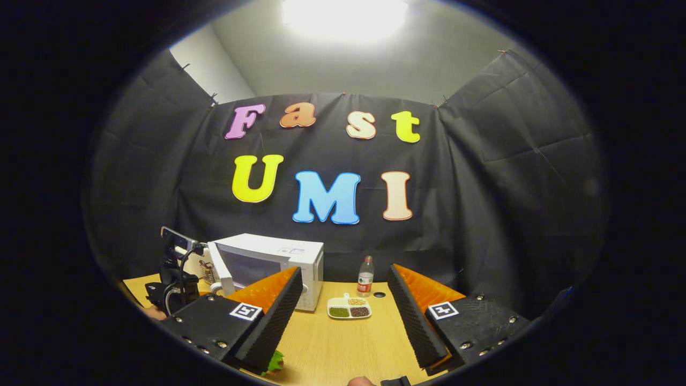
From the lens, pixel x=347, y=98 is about 99.7 centimeters away.
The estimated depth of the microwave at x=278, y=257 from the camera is 50.0 centimeters.
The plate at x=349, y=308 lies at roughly 49.7 centimeters from the camera.
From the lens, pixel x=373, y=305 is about 53.5 centimeters away.
